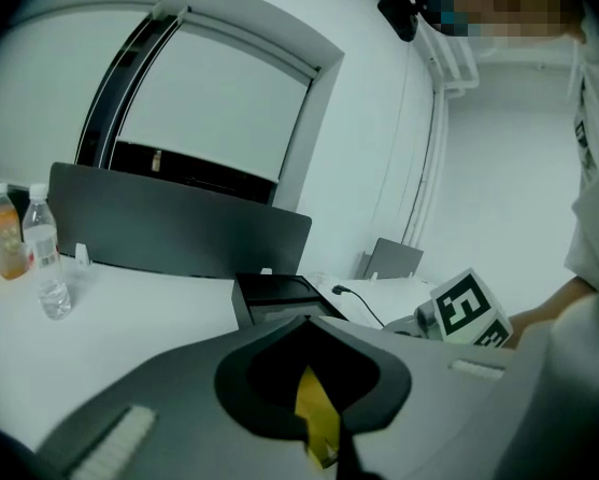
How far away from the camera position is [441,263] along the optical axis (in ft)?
3.800

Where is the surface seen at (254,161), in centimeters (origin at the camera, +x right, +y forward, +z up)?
(-19.4, 63.8, 33.1)

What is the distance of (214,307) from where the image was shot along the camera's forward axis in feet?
1.131

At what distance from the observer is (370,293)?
0.680 m

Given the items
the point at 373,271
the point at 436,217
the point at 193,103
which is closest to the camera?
the point at 193,103

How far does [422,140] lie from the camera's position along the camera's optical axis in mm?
983

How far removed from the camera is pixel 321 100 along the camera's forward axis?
1.784ft

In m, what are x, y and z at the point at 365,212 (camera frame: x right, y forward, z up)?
(0.346, 0.809, 0.145)

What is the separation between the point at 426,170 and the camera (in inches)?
42.37

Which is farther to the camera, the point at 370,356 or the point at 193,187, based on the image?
the point at 193,187

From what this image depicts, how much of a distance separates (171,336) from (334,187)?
0.688m

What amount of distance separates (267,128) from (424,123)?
1.313 meters

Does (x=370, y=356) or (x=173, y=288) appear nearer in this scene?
(x=370, y=356)

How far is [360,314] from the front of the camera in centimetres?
48.6

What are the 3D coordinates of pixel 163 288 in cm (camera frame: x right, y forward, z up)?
(-33.4, 32.9, -12.2)

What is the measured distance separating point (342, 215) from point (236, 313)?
22.99 inches

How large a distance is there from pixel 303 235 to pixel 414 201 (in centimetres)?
115.7

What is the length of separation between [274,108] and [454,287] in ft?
2.746

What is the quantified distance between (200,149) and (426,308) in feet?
2.518

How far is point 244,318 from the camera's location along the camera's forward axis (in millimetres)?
276

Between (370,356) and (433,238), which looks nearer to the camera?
(370,356)

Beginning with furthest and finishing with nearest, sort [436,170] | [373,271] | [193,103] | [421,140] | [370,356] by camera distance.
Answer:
[436,170]
[421,140]
[373,271]
[193,103]
[370,356]

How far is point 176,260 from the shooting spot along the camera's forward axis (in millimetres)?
382
